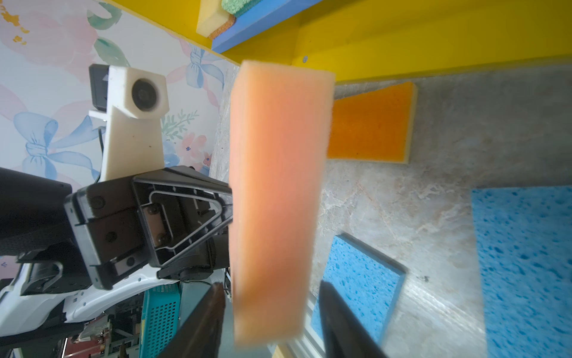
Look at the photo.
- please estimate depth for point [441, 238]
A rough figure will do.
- 0.17 metres
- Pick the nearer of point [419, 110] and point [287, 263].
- point [287, 263]
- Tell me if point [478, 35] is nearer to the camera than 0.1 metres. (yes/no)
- no
